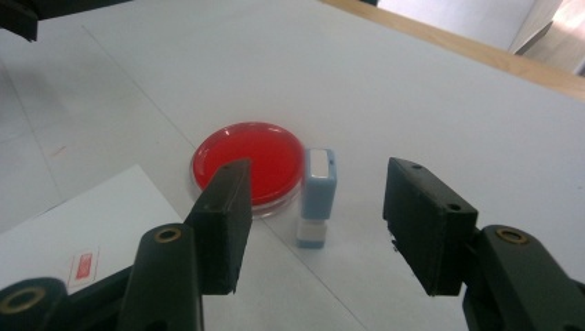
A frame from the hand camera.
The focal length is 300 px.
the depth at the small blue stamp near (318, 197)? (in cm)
14.1 cm.
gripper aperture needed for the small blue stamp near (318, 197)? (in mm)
15 mm.
